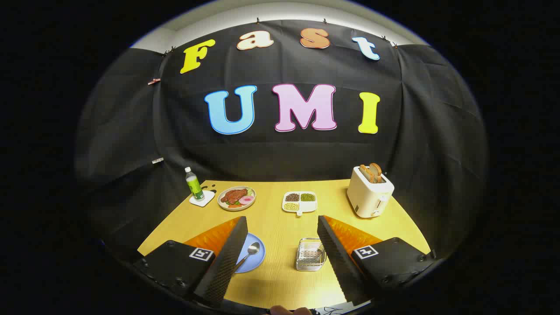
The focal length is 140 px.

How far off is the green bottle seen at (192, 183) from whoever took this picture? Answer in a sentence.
It's about 0.641 metres away.
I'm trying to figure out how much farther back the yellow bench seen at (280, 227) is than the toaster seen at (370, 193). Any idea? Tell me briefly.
About 0.081 metres.
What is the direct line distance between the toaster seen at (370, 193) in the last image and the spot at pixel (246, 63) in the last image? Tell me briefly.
Around 0.969 metres, point to point.
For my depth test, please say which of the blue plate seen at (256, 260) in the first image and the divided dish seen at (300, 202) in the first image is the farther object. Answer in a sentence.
The divided dish sits farther back.
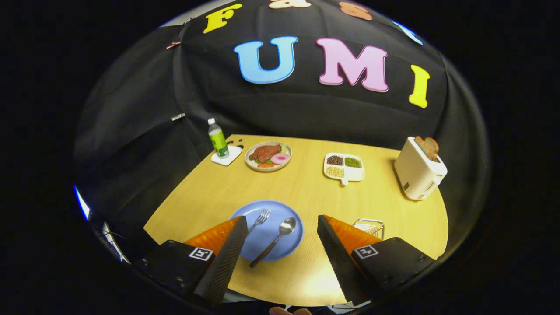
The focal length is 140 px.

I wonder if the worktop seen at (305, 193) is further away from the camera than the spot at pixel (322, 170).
No.
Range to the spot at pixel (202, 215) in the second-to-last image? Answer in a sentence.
Its depth is about 0.569 metres.
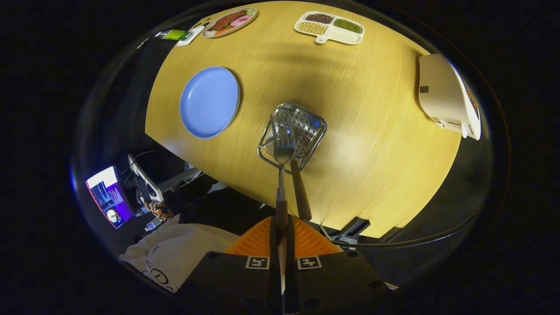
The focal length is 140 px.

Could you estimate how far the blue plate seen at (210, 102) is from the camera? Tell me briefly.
Approximately 0.304 metres.
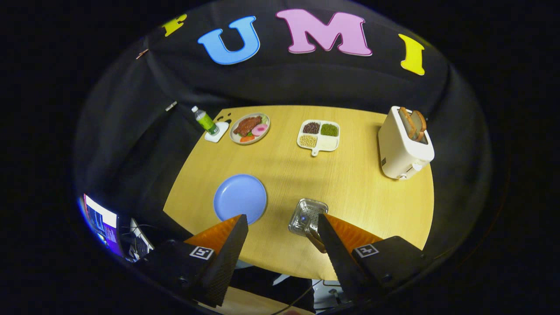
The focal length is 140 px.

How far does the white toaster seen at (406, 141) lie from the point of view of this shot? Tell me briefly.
Maybe 0.253 metres.
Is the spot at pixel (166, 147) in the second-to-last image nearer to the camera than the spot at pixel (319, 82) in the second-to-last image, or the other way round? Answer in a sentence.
The spot at pixel (319, 82) in the second-to-last image is nearer.
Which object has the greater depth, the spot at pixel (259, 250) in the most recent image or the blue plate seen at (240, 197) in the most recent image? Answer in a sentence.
That's the blue plate seen at (240, 197) in the most recent image.
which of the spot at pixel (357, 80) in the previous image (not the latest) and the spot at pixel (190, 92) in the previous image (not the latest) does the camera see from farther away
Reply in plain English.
Looks like the spot at pixel (190, 92) in the previous image (not the latest).
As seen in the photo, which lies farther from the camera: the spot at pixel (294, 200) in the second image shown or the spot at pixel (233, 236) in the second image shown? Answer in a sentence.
The spot at pixel (294, 200) in the second image shown is the more distant one.
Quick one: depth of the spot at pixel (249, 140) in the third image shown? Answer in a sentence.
The spot at pixel (249, 140) in the third image shown sits about 0.324 metres away.
